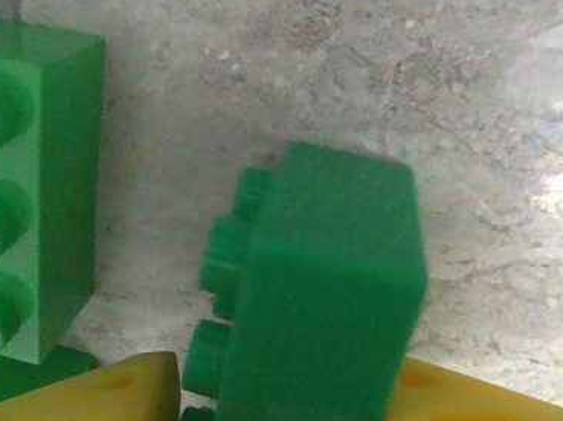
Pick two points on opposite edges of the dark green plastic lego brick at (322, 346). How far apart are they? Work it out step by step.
Physical size ≈ 2.5 cm
Endpoints: (203, 323), (401, 362)
Size in pixels = √((401 - 203)² + (362 - 323)²) = 202 px
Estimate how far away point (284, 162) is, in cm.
8.2
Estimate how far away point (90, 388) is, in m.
0.076
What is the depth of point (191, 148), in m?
0.094
